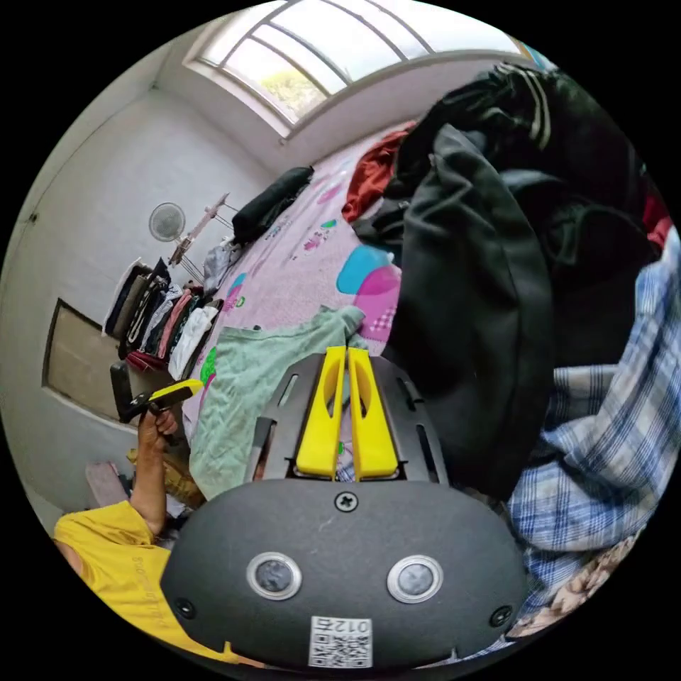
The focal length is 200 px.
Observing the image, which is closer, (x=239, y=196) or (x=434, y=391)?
(x=434, y=391)

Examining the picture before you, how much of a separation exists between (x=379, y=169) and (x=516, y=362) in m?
0.804

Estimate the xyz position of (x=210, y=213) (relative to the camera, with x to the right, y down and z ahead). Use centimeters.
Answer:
(-145.5, -150.0, 165.0)

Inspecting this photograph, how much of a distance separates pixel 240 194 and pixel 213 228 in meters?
0.905

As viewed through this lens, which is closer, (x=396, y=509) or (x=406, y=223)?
(x=396, y=509)

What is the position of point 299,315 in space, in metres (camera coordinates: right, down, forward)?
(-0.108, -0.088, 0.523)

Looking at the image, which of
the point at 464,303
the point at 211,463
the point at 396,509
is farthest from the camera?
the point at 211,463

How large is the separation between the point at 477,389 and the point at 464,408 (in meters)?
0.025

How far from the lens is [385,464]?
0.061m

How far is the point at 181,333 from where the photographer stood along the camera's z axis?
1241mm

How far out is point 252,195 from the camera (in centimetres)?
248.0

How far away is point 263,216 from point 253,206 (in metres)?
0.126

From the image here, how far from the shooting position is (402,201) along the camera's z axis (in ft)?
1.266

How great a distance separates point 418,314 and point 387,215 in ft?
1.014

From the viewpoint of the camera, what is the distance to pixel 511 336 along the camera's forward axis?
158 mm

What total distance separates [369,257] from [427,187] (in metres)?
0.218

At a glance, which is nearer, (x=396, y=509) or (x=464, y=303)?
(x=396, y=509)

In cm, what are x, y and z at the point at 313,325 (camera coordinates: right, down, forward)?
(-5.8, -4.9, 43.7)

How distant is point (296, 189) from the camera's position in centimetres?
139.2

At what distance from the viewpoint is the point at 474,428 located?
168mm

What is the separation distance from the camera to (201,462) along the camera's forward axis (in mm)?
431

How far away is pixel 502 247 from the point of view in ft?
0.573

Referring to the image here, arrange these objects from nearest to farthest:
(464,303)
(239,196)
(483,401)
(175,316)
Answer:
(483,401)
(464,303)
(175,316)
(239,196)
